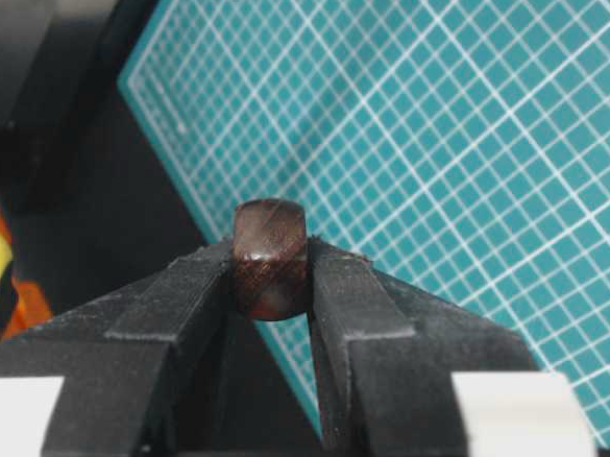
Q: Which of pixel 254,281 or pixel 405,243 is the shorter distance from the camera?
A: pixel 254,281
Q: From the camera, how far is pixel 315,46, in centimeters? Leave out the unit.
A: 32.6
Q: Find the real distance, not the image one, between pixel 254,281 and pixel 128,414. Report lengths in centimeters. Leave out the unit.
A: 6.3
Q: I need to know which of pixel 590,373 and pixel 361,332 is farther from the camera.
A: pixel 590,373
